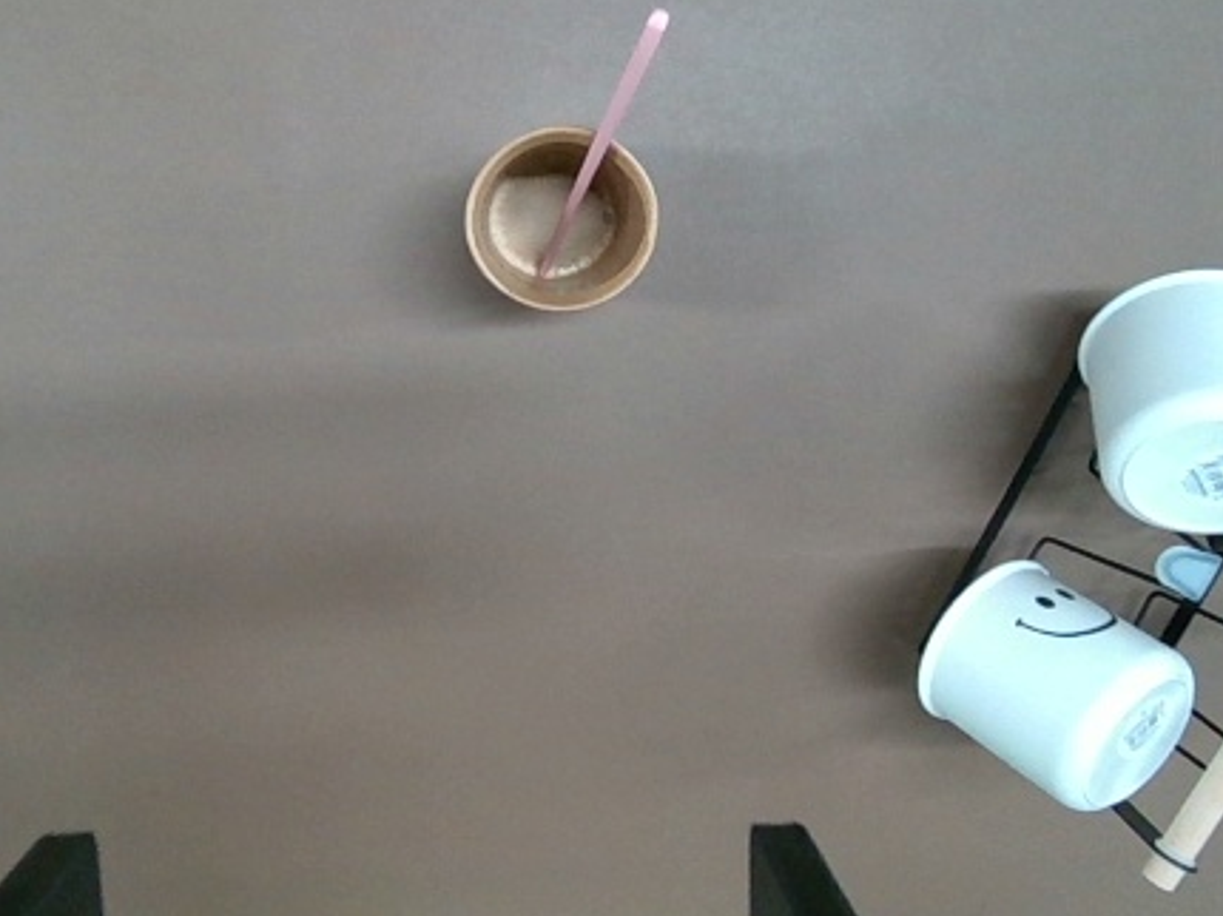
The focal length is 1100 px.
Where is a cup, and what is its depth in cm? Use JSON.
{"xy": [1039, 672], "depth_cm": 49.6}
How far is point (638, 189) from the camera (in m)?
0.484
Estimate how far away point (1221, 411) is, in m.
0.446
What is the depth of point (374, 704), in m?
0.664
